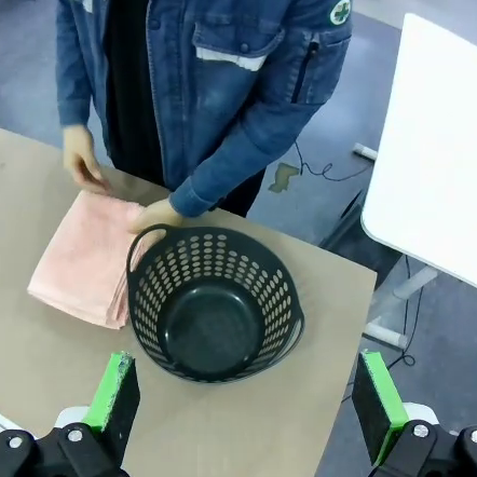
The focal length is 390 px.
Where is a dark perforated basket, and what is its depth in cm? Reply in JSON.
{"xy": [216, 314], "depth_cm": 75.1}
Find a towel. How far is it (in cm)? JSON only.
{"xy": [80, 275], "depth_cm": 71.0}
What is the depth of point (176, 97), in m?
0.596
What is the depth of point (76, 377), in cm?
68.4
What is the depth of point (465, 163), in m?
0.987
